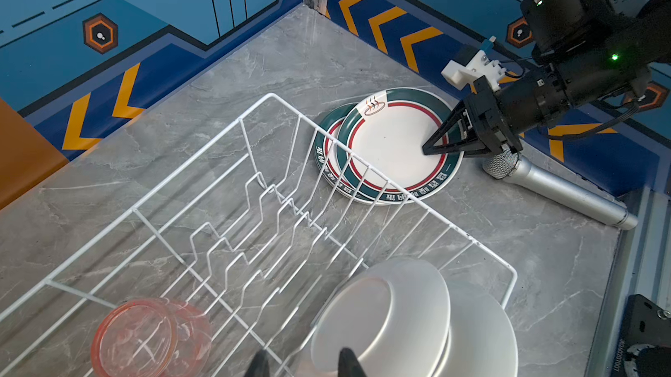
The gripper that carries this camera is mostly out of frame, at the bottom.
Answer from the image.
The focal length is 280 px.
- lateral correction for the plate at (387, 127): right
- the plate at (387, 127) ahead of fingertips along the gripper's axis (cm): 39.7
